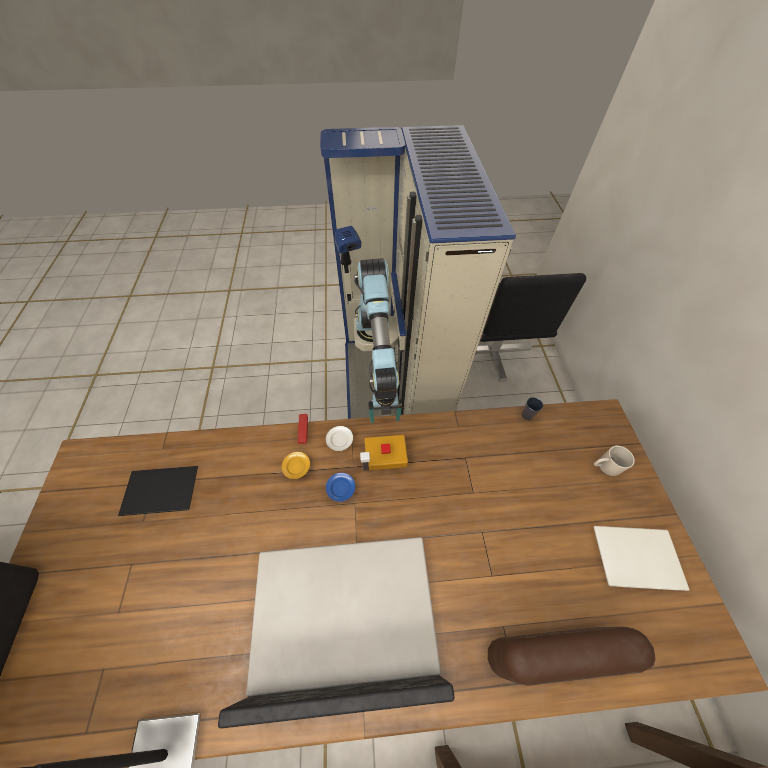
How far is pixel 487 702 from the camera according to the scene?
3.432ft

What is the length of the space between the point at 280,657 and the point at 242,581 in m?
0.26

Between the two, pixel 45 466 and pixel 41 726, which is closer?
pixel 41 726

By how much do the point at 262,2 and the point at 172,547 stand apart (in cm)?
681.6

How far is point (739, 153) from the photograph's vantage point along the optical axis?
1357 mm

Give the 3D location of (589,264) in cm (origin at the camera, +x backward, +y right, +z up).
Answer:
(-227.4, 126.8, 73.7)

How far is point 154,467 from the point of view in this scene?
4.697 ft

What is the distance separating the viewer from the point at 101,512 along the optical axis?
1.33m

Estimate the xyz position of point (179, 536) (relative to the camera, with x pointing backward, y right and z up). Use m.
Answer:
(-1.290, -0.716, -0.534)

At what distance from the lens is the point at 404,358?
175.7cm

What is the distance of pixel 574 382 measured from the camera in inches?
99.38

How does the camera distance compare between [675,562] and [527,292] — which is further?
[527,292]

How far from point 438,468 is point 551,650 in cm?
64.4

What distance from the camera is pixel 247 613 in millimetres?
1163

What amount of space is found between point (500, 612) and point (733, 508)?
109.5cm

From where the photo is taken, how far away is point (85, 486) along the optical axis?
1.39 meters

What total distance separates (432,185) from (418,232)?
0.611 ft

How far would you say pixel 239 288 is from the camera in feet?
10.13

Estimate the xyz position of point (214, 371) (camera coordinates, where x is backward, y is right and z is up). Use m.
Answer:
(-2.604, -1.198, 0.088)

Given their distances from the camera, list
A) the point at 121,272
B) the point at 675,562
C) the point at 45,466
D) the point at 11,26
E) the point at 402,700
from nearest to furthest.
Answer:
the point at 402,700 → the point at 675,562 → the point at 45,466 → the point at 121,272 → the point at 11,26

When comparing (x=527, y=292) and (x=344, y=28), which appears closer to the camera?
(x=527, y=292)

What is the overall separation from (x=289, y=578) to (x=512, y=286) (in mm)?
1594

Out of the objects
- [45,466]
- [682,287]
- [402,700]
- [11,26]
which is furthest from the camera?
[11,26]
